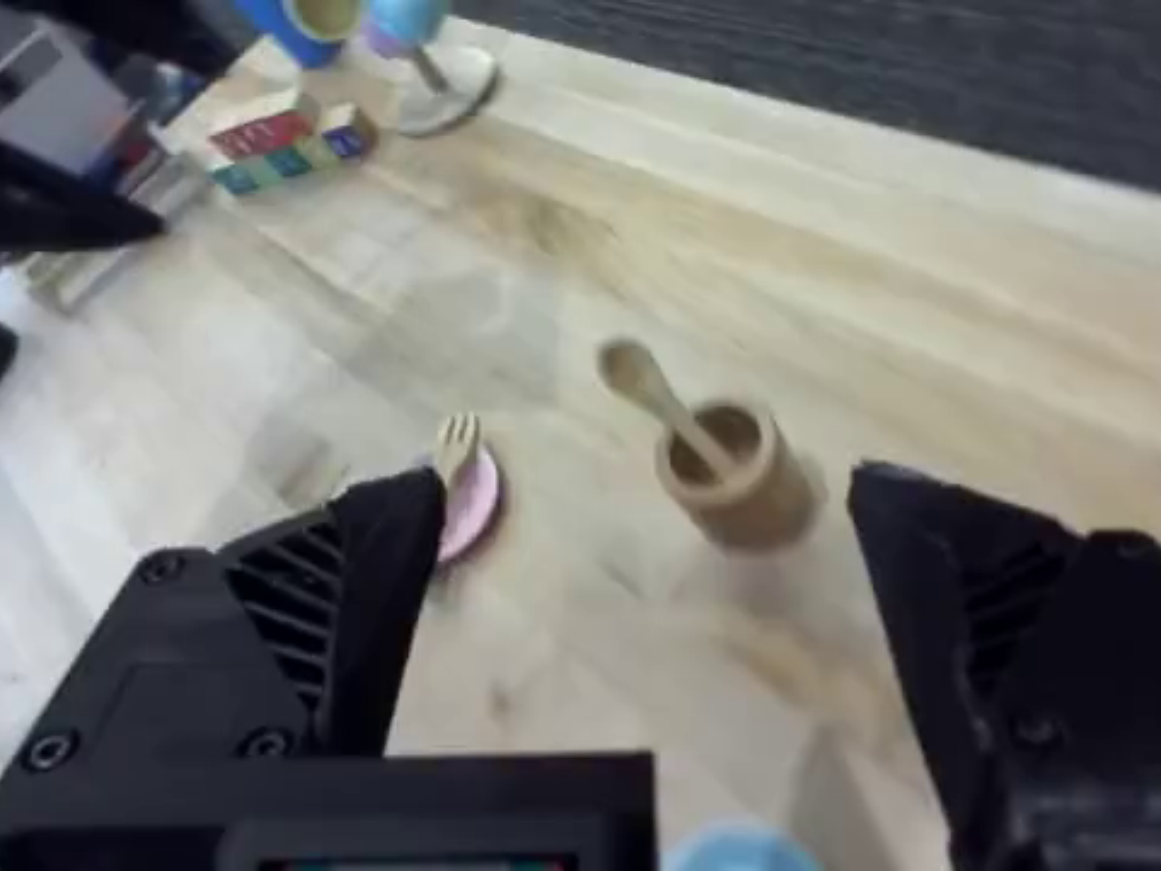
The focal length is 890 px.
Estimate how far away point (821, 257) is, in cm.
50.5
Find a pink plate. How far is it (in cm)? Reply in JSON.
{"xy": [477, 492], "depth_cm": 50.0}
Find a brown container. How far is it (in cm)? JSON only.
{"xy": [753, 509], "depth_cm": 39.2}
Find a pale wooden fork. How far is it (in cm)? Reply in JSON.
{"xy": [455, 446], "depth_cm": 51.2}
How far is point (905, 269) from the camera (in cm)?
47.7
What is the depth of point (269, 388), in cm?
63.5
